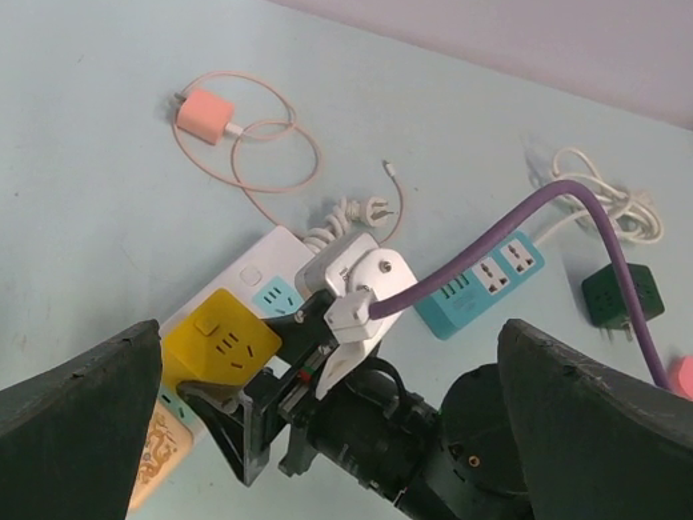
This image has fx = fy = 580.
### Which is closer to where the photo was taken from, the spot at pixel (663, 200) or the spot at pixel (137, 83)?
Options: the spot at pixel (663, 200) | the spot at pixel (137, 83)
the spot at pixel (137, 83)

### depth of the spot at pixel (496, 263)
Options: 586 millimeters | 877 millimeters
586 millimeters

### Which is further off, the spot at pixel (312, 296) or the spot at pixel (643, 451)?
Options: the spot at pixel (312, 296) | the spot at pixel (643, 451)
the spot at pixel (312, 296)

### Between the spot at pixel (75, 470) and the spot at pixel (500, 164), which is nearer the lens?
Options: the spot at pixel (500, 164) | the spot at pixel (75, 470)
the spot at pixel (75, 470)

